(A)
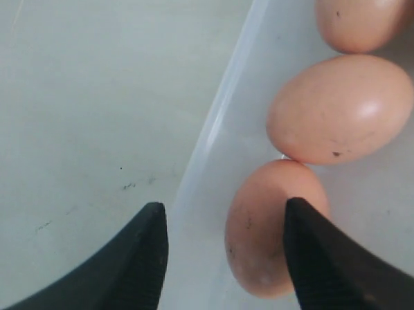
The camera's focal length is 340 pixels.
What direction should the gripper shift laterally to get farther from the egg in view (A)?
left

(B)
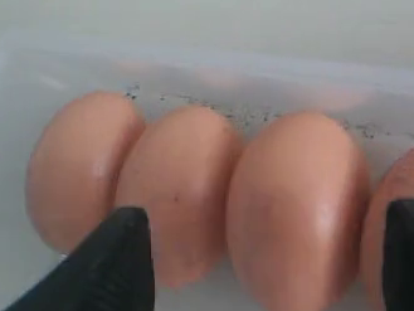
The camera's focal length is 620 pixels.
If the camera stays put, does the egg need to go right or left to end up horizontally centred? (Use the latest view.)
left

